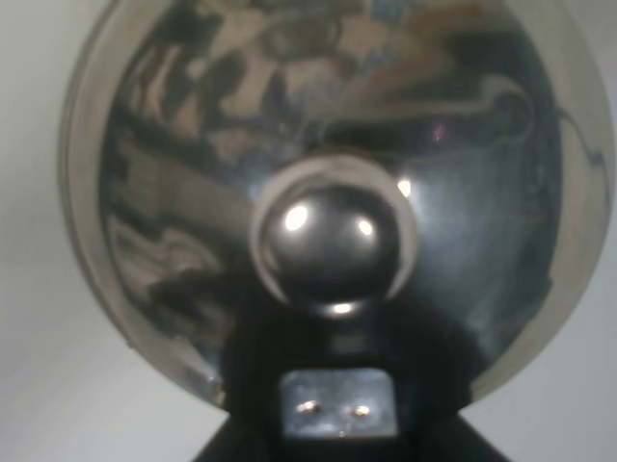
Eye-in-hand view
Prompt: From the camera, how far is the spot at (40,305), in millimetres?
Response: approx. 193 mm

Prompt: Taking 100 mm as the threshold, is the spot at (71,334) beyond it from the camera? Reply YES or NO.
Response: YES

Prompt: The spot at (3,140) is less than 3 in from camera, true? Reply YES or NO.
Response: NO

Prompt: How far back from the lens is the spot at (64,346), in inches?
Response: approx. 8.4 in

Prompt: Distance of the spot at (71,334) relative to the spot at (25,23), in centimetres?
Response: approx. 10.9 cm

